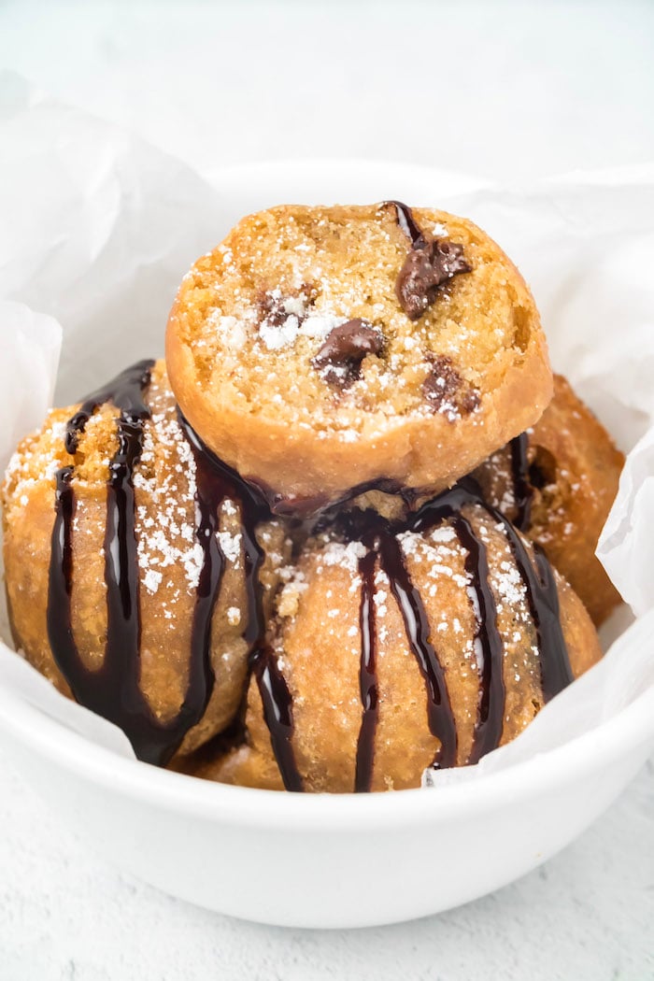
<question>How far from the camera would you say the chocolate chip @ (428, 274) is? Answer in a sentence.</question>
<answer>In camera coordinates, the chocolate chip @ (428, 274) has a depth of 19.4 centimeters.</answer>
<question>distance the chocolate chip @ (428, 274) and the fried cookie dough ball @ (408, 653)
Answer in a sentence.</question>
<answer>The 3D distance between the chocolate chip @ (428, 274) and the fried cookie dough ball @ (408, 653) comes to 4.6 centimeters.</answer>
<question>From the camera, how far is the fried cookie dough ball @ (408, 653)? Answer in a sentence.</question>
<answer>The distance between the lens and the fried cookie dough ball @ (408, 653) is 19.0 centimeters.</answer>
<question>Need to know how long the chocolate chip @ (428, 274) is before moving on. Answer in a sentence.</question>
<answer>The maximum extent of the chocolate chip @ (428, 274) is roughly 1.0 centimeters.</answer>
